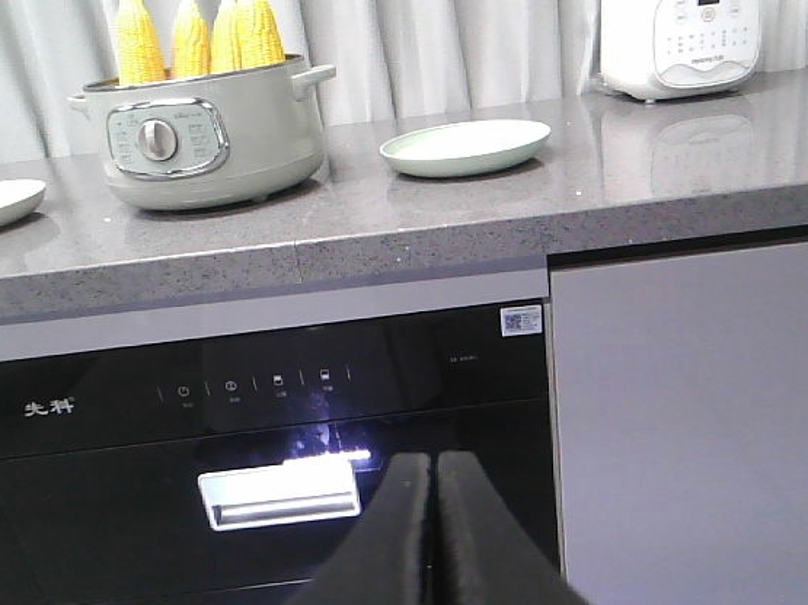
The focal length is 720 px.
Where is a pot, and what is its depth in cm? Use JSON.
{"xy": [226, 137], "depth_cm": 76.1}
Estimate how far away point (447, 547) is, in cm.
8.7
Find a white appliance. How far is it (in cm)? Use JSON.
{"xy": [666, 50], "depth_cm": 98.9}
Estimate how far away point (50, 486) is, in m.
0.796
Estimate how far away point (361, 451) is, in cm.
76.9
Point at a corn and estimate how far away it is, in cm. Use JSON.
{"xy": [262, 47], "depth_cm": 66.1}
